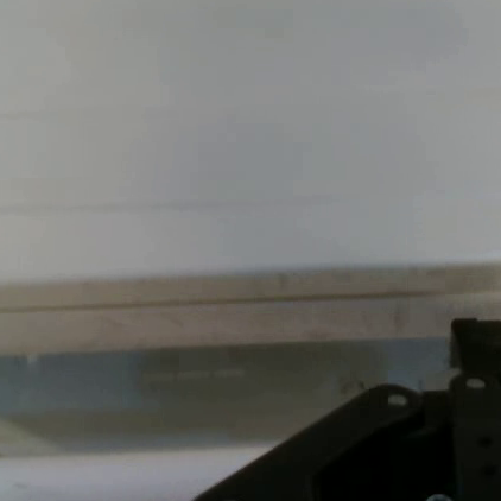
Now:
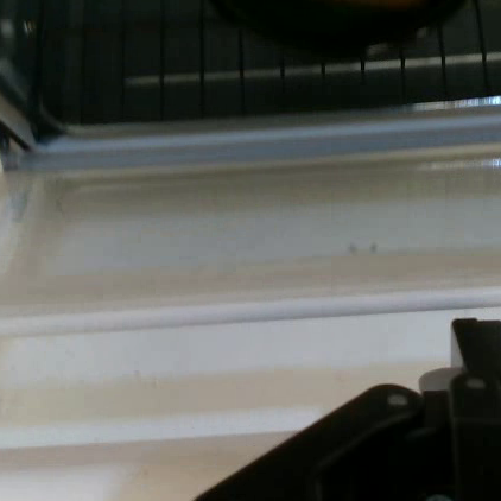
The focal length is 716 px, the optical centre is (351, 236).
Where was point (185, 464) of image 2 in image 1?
out of view
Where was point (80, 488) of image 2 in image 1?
out of view
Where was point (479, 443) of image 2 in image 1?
on the gripper
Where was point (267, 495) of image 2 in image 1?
on the gripper
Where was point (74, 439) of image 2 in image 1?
out of view
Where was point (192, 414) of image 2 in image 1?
out of view
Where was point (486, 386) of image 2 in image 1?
on the gripper
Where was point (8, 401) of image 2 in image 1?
out of view
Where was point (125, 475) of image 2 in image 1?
out of view
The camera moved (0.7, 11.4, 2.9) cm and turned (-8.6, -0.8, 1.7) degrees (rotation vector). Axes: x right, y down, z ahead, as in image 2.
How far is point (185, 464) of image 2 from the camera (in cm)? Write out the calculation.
Match in image 1: out of view, so can't triangulate
Estimated depth ≈ 40.4 cm
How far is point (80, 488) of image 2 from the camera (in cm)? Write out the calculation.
Match in image 1: out of view, so can't triangulate
Estimated depth ≈ 40.3 cm
